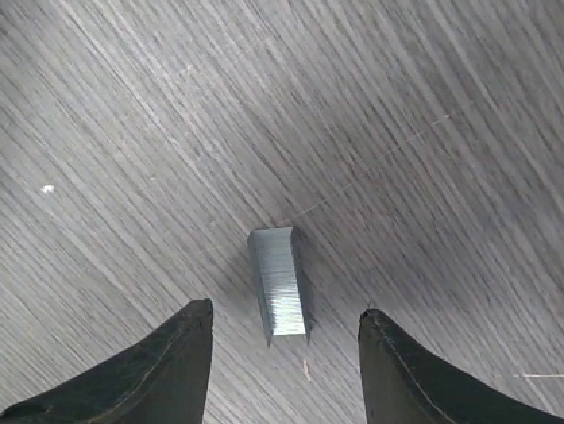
**Can you tell how far point [53, 350] is from the camera?**
Around 177mm

**Which object lies further away from the lens, point [439, 377] or point [258, 119]?**
Point [258, 119]

**Which one is more distant from the lens: point [369, 407] or point [123, 381]?**
Point [369, 407]

**How far does point [452, 62] lie from the point of view of this shot?**
Around 131mm

